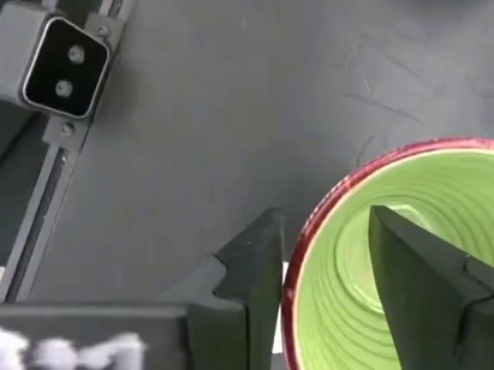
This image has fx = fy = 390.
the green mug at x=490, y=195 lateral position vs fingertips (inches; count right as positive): +1.7
